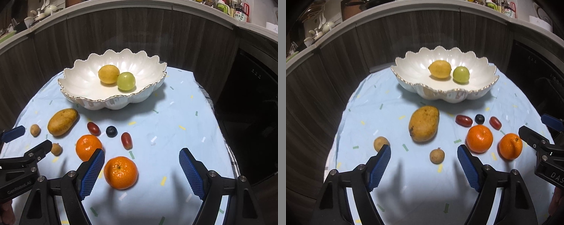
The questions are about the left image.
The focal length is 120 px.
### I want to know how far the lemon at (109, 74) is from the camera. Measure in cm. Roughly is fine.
around 29 cm

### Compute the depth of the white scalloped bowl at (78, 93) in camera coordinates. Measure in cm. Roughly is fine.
around 28 cm

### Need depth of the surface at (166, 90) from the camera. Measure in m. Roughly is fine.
around 0.32 m

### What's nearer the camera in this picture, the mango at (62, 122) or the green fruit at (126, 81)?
the mango

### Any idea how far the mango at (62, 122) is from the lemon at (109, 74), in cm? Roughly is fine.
around 17 cm

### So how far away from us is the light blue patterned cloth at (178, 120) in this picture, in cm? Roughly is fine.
around 24 cm

